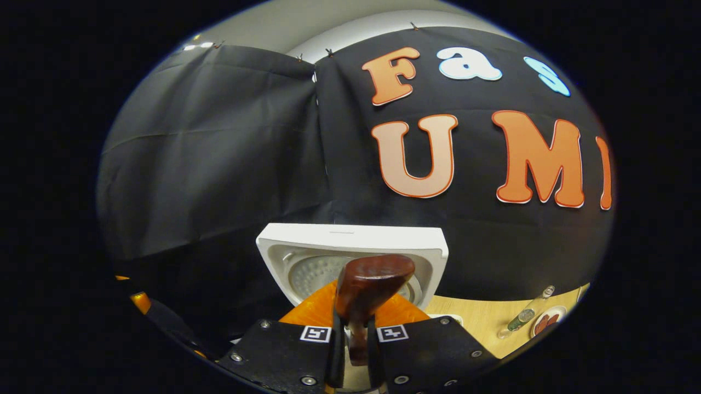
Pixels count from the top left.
Estimate depth: the spot at pixel x=227, y=259.
Answer: Relative to the camera, the spot at pixel x=227, y=259 sits at a depth of 49 centimetres.
Camera distance of the spot at pixel x=279, y=157?
Answer: Looking through the camera, the spot at pixel x=279, y=157 is about 66 centimetres away.
What's the range from the camera to the spot at pixel x=280, y=260?
Answer: The spot at pixel x=280, y=260 has a depth from the camera of 21 centimetres.
Find the distance between the spot at pixel x=298, y=250 and the camera.
Answer: Seen from the camera, the spot at pixel x=298, y=250 lies at a depth of 19 centimetres.
Give me the depth of the spot at pixel x=240, y=281.
Answer: In camera coordinates, the spot at pixel x=240, y=281 has a depth of 48 centimetres.
Compare the depth of the spot at pixel x=265, y=81 and the spot at pixel x=207, y=143. Which is farther?
Answer: Looking at the spot at pixel x=265, y=81 and the spot at pixel x=207, y=143, the one further back is the spot at pixel x=265, y=81.
